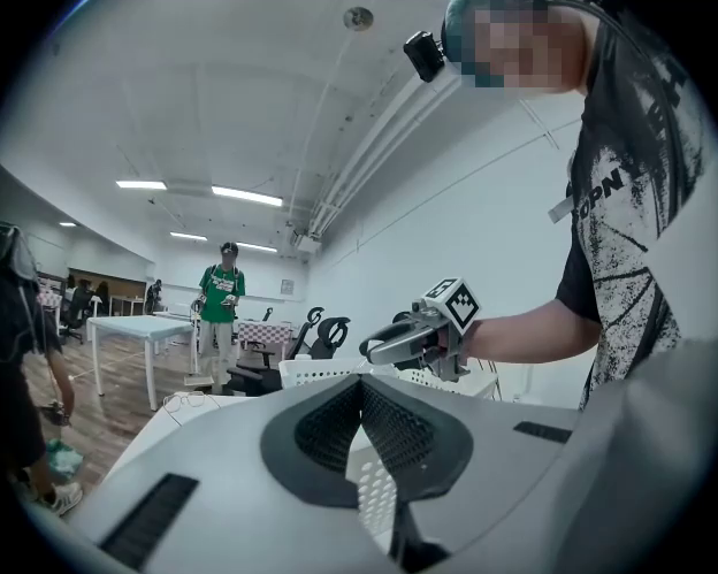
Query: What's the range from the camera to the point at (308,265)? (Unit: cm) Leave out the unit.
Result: 581.4
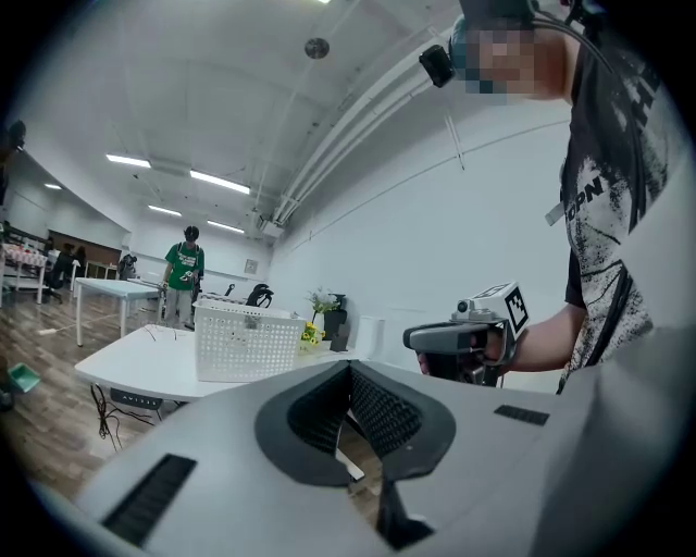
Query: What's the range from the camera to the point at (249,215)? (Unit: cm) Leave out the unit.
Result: 498.3
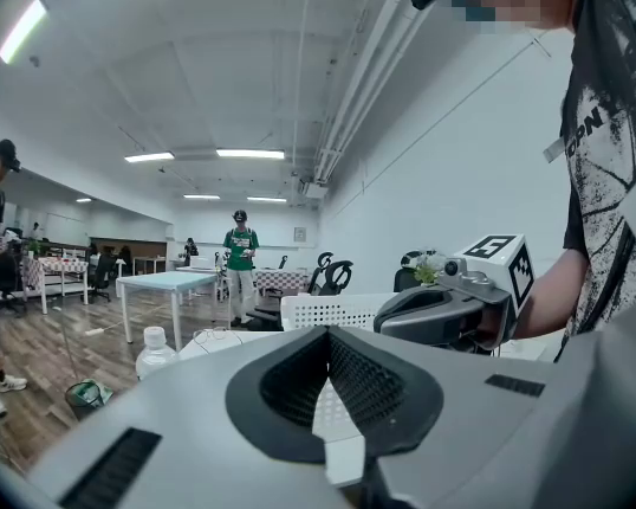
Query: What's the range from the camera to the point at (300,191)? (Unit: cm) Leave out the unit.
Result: 520.8
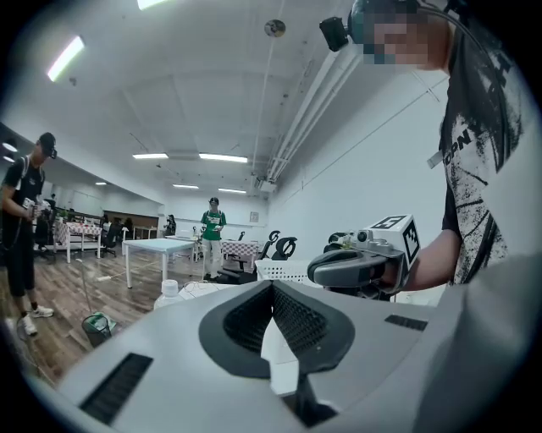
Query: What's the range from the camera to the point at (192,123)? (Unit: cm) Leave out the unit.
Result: 256.0
